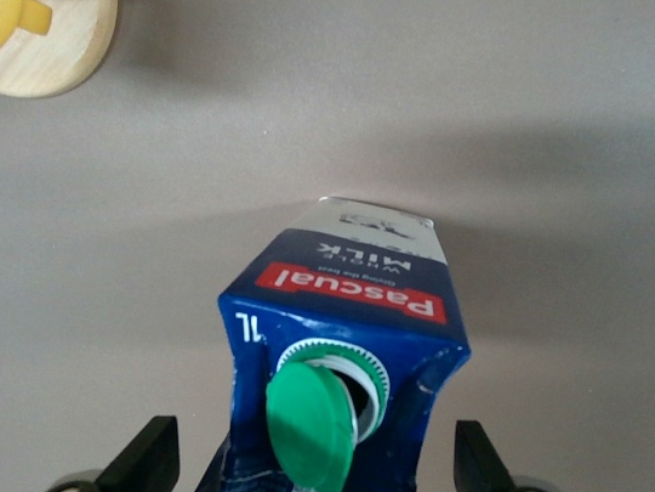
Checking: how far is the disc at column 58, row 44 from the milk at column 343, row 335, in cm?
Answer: Roughly 28.4 centimetres.
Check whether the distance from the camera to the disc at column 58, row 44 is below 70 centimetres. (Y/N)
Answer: Y.
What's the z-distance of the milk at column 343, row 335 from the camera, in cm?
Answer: Roughly 12.7 centimetres.
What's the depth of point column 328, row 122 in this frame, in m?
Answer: Roughly 0.298 metres.
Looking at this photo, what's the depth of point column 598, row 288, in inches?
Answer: Roughly 11.7 inches.
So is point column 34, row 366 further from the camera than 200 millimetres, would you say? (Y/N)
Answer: Y.
